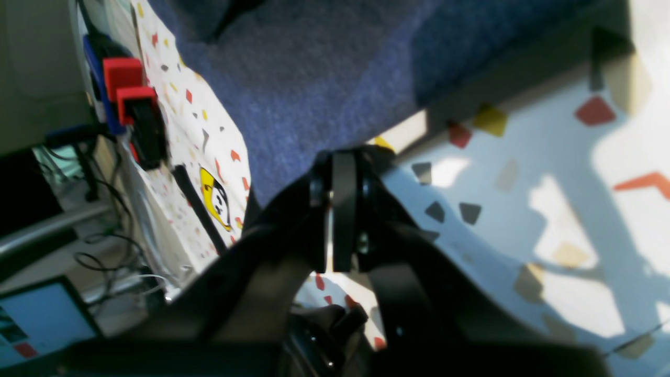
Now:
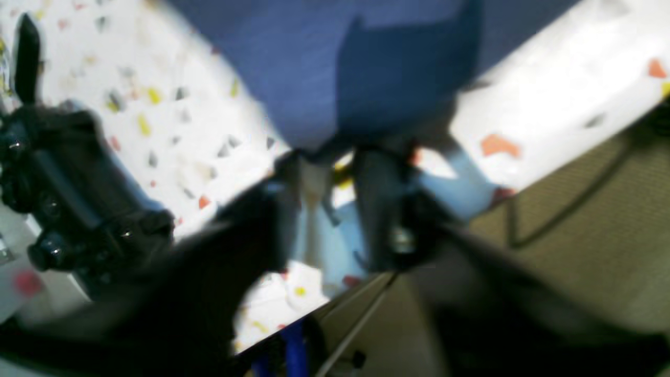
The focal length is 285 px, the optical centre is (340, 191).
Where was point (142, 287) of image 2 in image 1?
on the gripper
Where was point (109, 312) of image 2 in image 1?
on the gripper
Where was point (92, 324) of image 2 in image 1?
on the gripper
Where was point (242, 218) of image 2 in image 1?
on the gripper
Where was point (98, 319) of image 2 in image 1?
on the gripper
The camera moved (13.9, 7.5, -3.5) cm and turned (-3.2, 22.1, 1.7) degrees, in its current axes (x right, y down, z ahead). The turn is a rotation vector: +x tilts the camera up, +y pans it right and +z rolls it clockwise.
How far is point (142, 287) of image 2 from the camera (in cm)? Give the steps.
Same point in image 1: it moves with the camera, so can't triangulate
Depth by eye ≈ 5.7 cm
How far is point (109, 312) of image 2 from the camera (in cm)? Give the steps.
Same point in image 1: it moves with the camera, so can't triangulate
Depth by eye ≈ 5.1 cm
